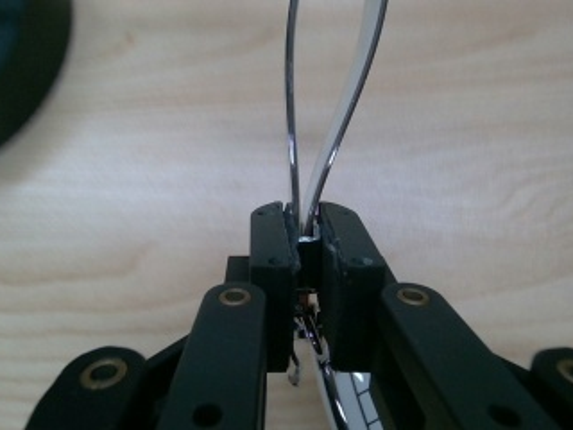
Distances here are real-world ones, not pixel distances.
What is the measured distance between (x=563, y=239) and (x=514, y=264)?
2.2 centimetres

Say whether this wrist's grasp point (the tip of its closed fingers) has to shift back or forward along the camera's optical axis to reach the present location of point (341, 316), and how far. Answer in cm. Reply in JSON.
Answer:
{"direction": "back", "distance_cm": 3.2}

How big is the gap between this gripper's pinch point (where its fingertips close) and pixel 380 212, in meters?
0.06

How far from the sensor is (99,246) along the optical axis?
15.9 cm

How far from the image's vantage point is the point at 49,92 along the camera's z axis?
0.17 metres

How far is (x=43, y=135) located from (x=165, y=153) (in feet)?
0.19

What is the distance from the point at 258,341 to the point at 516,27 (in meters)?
0.18

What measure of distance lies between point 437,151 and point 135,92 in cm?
13.4

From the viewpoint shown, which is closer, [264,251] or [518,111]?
[264,251]

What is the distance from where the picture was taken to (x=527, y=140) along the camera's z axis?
0.541ft

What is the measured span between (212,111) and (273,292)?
11.2cm

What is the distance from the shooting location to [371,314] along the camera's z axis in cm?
8.1

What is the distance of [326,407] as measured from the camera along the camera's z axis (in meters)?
0.14

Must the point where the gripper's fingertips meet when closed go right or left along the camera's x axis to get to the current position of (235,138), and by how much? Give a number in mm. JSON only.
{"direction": "left", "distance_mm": 26}

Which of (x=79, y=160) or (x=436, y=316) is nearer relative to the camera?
(x=436, y=316)

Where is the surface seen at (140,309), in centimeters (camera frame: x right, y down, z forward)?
(-5.9, 3.8, 15.5)

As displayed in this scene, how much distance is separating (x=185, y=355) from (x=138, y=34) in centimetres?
16.6

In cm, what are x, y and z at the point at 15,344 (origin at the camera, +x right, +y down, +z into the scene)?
(-11.1, 5.3, 15.3)

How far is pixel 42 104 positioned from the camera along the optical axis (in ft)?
0.55

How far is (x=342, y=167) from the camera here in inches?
6.46

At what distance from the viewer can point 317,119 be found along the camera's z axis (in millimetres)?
168

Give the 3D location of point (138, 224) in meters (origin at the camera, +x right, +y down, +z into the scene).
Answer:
(-0.062, 0.004, 0.161)

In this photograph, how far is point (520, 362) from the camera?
0.15m

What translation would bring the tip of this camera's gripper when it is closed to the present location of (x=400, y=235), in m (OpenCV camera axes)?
(0.042, 0.002, 0.046)
